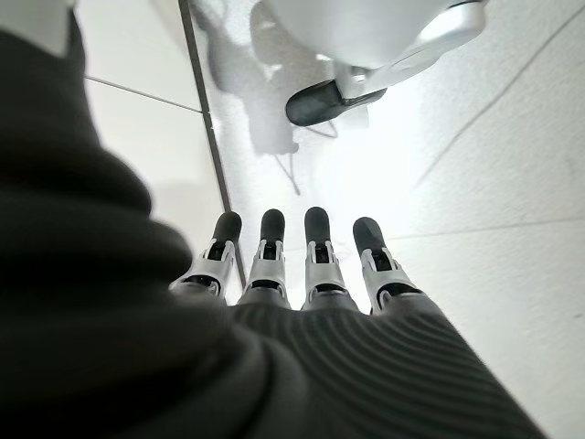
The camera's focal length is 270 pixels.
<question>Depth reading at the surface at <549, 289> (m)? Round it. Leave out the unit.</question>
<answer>0.51</answer>
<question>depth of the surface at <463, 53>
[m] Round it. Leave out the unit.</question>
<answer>0.45</answer>
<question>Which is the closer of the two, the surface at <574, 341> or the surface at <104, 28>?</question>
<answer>surface at <104, 28></answer>
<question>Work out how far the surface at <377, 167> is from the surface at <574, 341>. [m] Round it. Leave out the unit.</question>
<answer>0.53</answer>
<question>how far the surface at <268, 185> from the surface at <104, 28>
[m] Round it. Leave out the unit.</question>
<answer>0.36</answer>
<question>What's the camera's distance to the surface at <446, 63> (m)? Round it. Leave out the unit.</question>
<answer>0.46</answer>
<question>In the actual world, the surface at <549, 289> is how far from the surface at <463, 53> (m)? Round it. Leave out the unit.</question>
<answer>0.47</answer>
